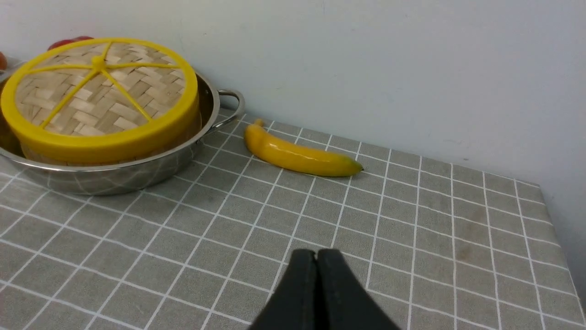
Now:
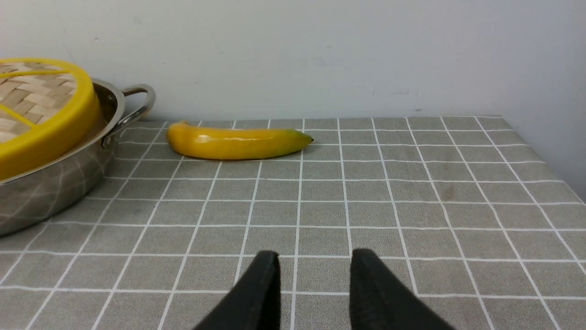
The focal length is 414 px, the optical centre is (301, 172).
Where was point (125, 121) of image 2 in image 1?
[218, 125]
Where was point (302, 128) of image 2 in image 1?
[357, 152]
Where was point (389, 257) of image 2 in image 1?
[396, 298]
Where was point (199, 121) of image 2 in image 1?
[272, 120]
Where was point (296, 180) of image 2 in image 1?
[340, 204]
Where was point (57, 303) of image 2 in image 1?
[144, 264]
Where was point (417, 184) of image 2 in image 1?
[440, 236]
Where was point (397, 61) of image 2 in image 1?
[458, 115]
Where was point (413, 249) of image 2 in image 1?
[417, 297]
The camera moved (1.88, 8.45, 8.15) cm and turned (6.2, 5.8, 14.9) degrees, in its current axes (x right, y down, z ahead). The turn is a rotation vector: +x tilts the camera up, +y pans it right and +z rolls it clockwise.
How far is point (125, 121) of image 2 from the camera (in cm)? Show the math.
Match in image 1: (218, 125)
Lens distortion: small
Corrected for the turn = (218, 125) rotated by (-6.2, -5.8, -14.9) degrees = (170, 198)
Parallax in y = 198 − 121 = 77 px
Pixels from centre = 198 − 172 = 26 px
Depth = (focal length × move down − pixels from centre × move ahead) / parallax = (414 × 8.45 − 26 × 8.15) / 77 = (3498.3 − 211.9) / 77 = 3286.4 / 77 = 42.7 cm
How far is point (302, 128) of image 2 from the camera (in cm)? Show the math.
Match in image 1: (357, 152)
Lens distortion: small
Corrected for the turn = (357, 152) rotated by (-6.2, -5.8, -14.9) degrees = (314, 188)
Parallax in y = 188 − 128 = 60 px
Pixels from centre = 188 − 172 = 16 px
Depth = (focal length × move down − pixels from centre × move ahead) / parallax = (414 × 8.45 − 16 × 8.15) / 60 = (3498.3 − 130.4) / 60 = 3367.9 / 60 = 56.1 cm
